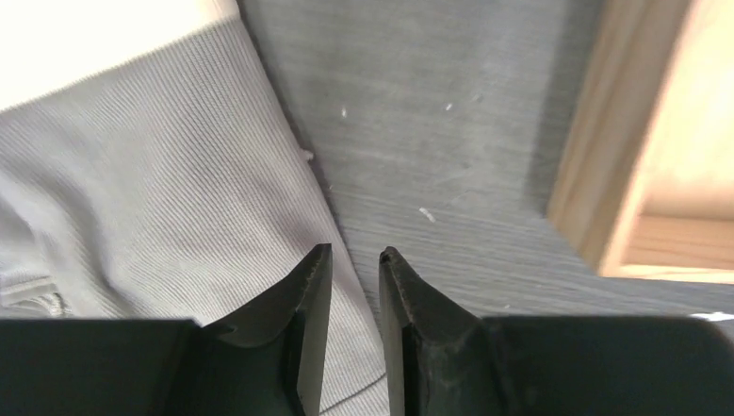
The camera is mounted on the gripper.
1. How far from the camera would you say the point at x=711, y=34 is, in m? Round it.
Approx. 0.16 m
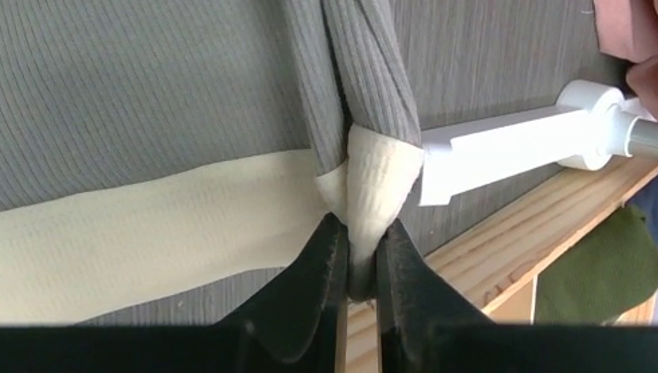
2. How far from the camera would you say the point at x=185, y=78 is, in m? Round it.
Approx. 0.15 m
